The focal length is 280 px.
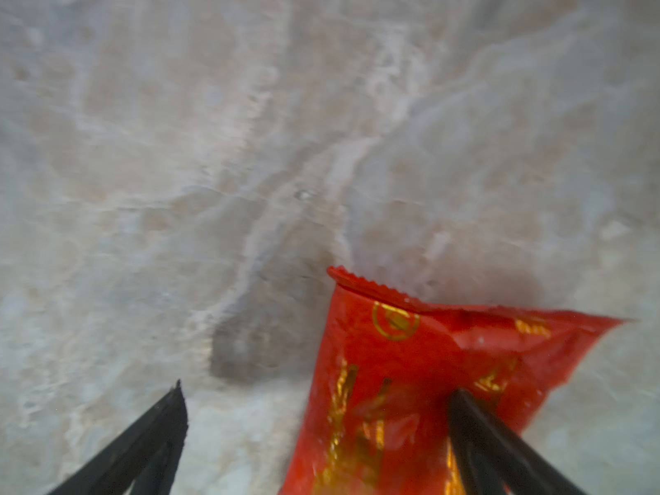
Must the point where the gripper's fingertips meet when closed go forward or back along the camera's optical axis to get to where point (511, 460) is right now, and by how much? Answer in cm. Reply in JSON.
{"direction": "back", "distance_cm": 2.2}

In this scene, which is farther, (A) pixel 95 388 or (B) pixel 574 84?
(A) pixel 95 388

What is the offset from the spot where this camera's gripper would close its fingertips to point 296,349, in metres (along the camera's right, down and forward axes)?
(-0.008, -0.015, 0.009)

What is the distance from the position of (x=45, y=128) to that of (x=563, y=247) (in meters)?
0.175

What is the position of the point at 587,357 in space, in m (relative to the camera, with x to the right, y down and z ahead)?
(0.089, 0.035, 0.100)

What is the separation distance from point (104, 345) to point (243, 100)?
0.336 ft

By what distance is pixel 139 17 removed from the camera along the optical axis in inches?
3.25

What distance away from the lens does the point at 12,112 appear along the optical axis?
0.089 metres

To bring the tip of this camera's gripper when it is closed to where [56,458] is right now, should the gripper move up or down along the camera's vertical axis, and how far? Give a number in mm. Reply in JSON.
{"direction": "down", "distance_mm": 38}

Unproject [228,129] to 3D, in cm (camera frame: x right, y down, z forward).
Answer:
(-3.3, -3.6, 8.8)

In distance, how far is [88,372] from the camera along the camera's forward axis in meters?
0.108

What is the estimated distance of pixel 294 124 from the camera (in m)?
0.087

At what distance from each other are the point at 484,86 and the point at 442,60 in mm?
14

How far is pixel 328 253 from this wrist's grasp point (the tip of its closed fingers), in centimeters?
4.9

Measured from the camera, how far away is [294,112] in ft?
0.285

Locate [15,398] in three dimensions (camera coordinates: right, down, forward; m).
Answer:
(-0.134, 0.061, 0.112)

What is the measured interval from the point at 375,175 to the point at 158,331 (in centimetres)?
9.6

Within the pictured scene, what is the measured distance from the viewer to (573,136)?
3.38 inches

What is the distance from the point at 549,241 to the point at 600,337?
36 mm

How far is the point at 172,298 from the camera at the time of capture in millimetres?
101

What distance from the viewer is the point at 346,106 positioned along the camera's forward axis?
0.086 m

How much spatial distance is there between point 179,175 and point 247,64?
40mm

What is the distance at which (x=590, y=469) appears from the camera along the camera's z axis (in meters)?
0.108

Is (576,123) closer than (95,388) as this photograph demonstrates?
Yes
